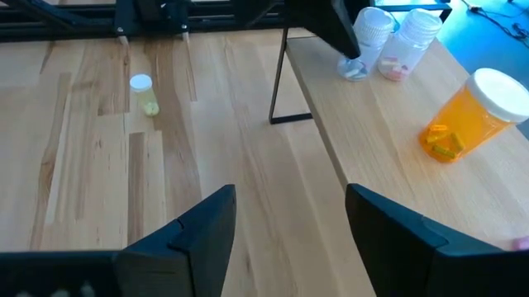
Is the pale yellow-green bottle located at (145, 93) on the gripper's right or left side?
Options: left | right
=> left
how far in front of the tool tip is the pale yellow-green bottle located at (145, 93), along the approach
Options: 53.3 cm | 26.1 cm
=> 26.1 cm
